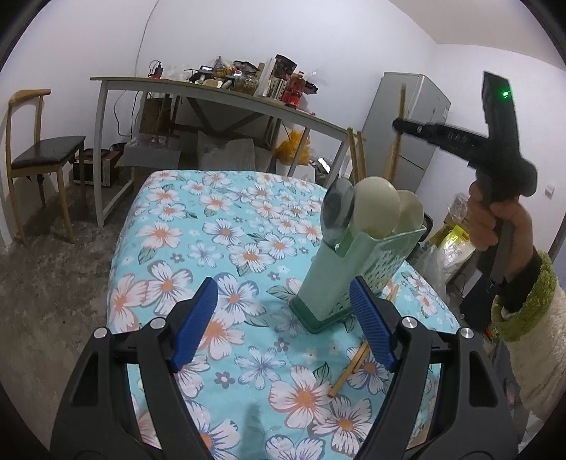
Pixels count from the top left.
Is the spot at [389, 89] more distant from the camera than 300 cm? no
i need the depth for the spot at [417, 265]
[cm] 129.7 cm
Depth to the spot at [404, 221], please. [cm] 26.2 cm
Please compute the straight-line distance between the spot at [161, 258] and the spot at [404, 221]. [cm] 31.9 cm
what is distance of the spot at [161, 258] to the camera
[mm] 239 mm
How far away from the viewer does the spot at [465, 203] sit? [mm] 1333 mm
